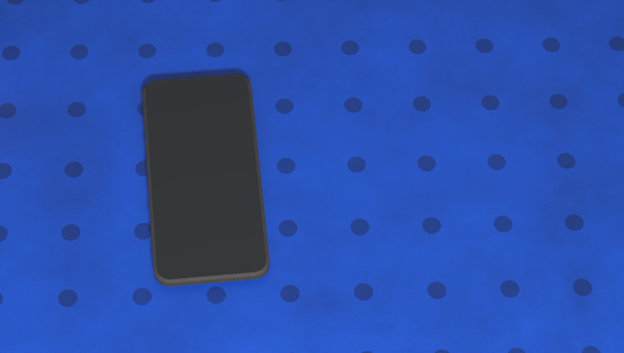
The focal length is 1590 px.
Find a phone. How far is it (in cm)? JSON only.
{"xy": [204, 181], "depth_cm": 98.9}
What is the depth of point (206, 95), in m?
1.021
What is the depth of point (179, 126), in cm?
100.9
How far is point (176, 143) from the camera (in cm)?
100.2
